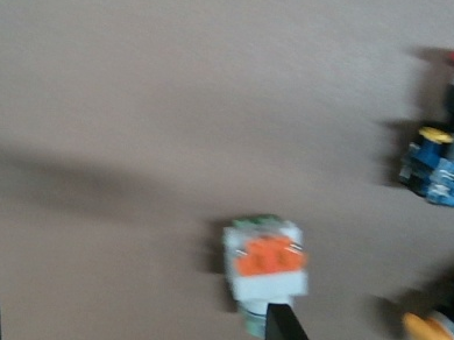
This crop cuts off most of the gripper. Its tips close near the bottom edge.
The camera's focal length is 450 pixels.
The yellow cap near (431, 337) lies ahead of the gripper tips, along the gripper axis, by 0.083 m.
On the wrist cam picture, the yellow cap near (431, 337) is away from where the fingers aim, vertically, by 0.045 m down.
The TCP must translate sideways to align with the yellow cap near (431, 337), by 0.161 m right.
